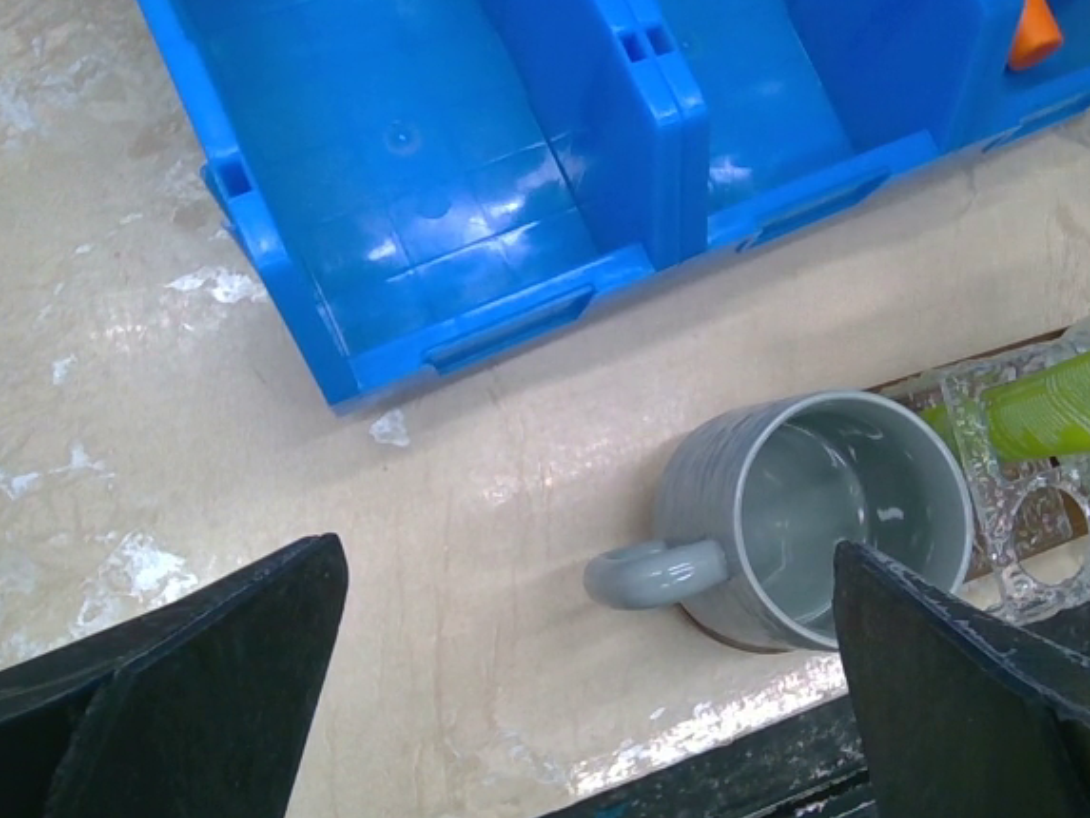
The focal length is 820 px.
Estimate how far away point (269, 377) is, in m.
0.353
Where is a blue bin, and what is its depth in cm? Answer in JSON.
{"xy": [501, 132], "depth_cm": 39.0}
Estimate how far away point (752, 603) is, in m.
0.277
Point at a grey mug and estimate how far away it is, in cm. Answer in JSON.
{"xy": [809, 472], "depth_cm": 36.2}
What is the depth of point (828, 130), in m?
0.429
